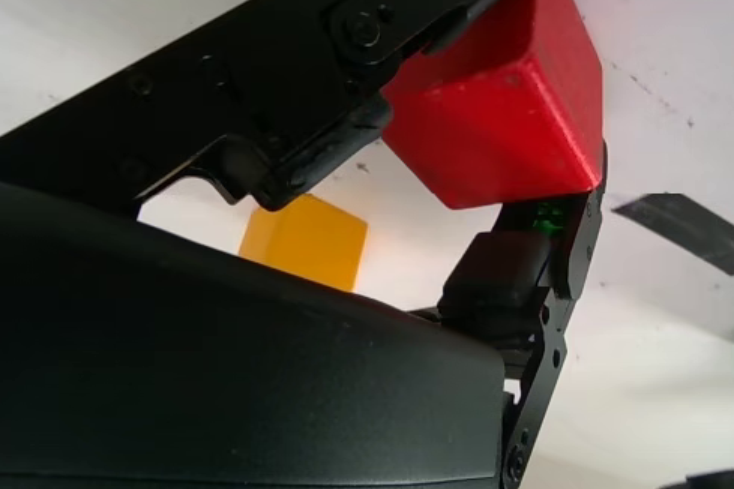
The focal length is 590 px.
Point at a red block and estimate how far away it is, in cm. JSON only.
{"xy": [497, 119], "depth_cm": 12.9}
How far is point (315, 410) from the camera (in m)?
0.067
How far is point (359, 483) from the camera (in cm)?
7.1
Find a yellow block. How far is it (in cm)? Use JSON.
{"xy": [311, 240], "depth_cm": 27.9}
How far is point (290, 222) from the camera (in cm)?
27.4
